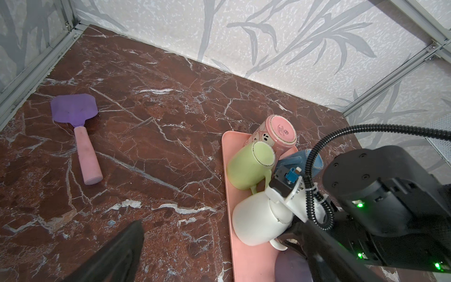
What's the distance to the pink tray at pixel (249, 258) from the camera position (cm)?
31.2 centimetres
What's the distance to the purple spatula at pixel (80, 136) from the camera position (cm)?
28.3 centimetres
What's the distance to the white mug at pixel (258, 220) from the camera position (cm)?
27.6 centimetres
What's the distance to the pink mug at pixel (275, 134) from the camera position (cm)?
34.9 centimetres
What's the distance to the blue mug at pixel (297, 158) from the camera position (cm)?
38.5 centimetres
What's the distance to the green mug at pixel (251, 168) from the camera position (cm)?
32.3 centimetres
